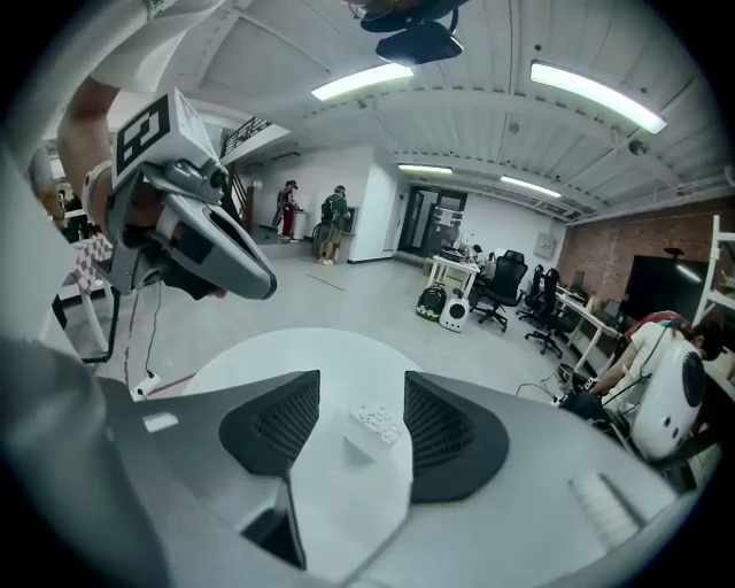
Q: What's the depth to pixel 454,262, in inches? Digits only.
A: 78.7
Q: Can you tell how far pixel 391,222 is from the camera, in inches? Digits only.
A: 178.6
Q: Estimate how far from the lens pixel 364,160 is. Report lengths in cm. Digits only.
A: 313.5
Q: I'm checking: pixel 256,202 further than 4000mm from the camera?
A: yes
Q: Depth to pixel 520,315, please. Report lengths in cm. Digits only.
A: 283.7
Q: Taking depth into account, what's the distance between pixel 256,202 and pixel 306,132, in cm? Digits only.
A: 398.0
